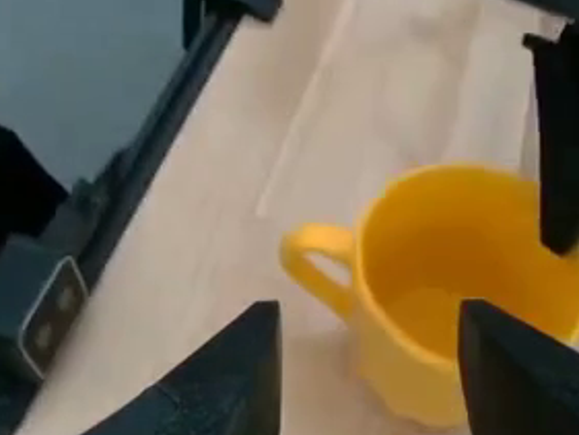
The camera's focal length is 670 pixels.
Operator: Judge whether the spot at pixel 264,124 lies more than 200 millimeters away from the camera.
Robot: Yes
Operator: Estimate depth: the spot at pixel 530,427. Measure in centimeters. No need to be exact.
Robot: 8 centimeters
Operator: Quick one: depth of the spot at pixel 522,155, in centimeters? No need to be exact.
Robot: 40 centimeters
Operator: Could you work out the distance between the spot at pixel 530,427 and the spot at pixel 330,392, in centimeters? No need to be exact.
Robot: 23 centimeters
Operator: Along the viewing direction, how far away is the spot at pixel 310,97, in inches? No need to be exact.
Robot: 16 inches
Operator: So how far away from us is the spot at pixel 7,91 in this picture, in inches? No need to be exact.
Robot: 47 inches
